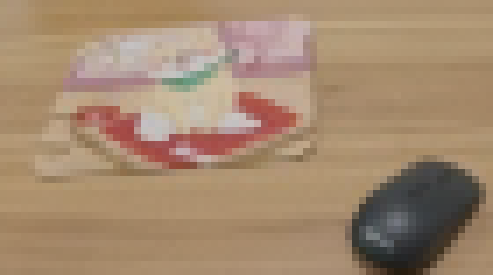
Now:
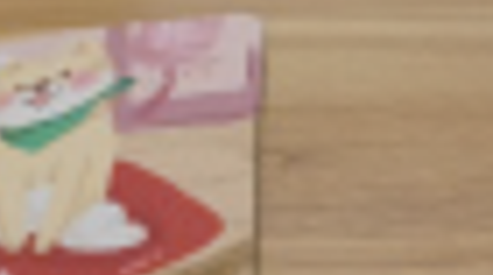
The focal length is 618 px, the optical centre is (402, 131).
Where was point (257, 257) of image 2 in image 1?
[317, 129]
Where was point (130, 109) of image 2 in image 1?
[240, 67]
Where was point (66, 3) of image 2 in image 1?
[182, 9]
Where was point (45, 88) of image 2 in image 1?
[183, 57]
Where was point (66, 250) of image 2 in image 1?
[219, 132]
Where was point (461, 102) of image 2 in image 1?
[418, 63]
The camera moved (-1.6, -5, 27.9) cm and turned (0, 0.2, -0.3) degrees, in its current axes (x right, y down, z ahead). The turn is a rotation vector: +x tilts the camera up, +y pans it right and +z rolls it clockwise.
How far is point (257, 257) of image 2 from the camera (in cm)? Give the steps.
Match in image 1: (317, 129)
Lens distortion: too large to triangulate
Estimated depth ~ 23.4 cm
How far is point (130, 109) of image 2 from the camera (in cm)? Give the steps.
Match in image 1: (240, 67)
Lens distortion: too large to triangulate
Estimated depth ~ 29.3 cm
